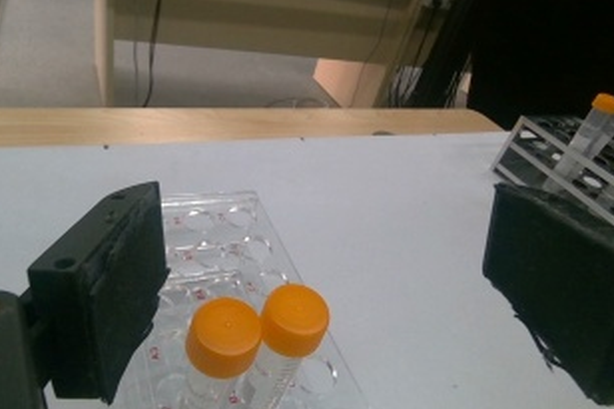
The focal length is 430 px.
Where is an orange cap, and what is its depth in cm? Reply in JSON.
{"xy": [224, 336], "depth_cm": 12.0}
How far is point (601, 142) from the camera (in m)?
0.432
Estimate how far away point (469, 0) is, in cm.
136.3
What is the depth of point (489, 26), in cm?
140.7
